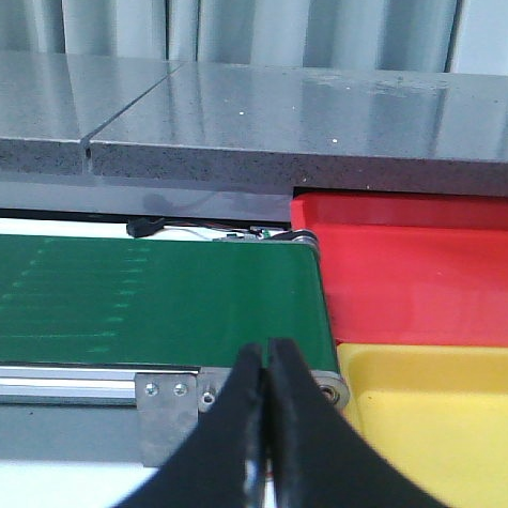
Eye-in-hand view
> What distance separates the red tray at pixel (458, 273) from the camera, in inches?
20.0
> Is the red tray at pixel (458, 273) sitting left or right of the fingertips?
right
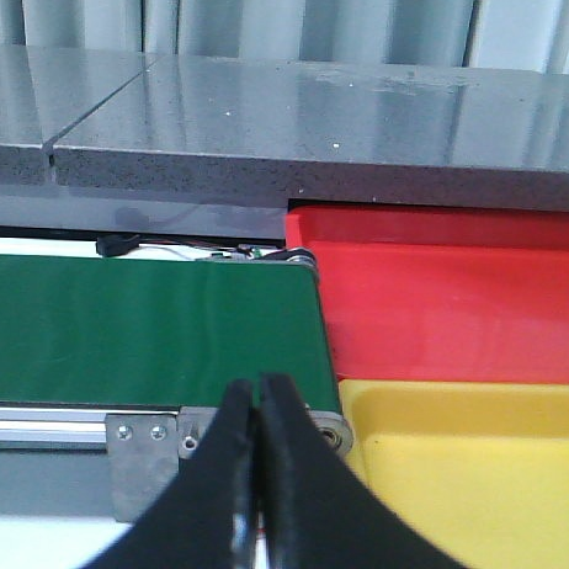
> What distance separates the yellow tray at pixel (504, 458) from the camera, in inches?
13.8
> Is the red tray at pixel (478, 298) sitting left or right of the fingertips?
right
